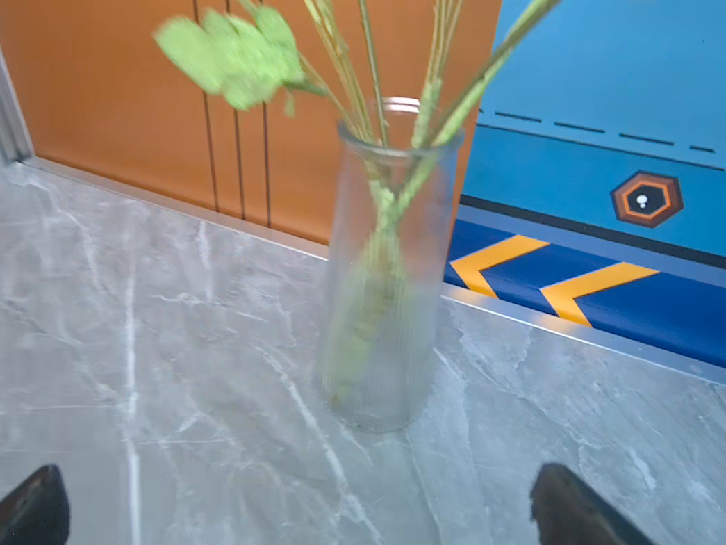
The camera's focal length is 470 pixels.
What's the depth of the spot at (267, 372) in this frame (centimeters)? The depth is 37.2 centimeters.
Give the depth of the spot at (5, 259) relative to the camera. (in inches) Roughly 16.9 inches.
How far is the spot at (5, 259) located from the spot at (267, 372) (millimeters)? ~302 millimeters
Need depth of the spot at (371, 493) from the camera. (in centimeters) About 31.7 centimeters.
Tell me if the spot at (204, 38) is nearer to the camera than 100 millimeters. No.
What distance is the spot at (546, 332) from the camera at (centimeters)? Approximately 43.5 centimeters.
